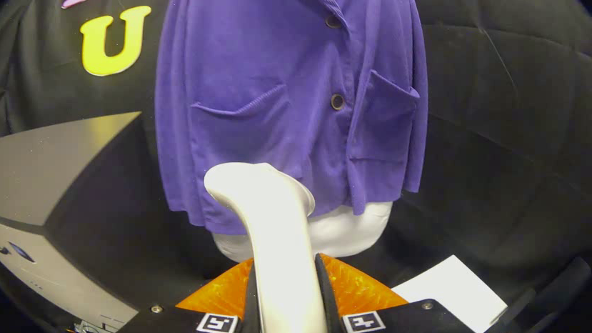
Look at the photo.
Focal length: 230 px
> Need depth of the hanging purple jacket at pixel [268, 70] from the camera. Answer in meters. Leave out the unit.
0.275
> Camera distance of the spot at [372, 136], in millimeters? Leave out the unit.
334
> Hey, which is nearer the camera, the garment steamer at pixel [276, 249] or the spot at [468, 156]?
garment steamer at pixel [276, 249]
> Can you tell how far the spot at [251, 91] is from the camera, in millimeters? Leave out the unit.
282
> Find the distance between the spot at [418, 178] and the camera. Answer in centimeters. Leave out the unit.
40.3
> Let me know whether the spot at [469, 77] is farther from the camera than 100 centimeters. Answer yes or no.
No.
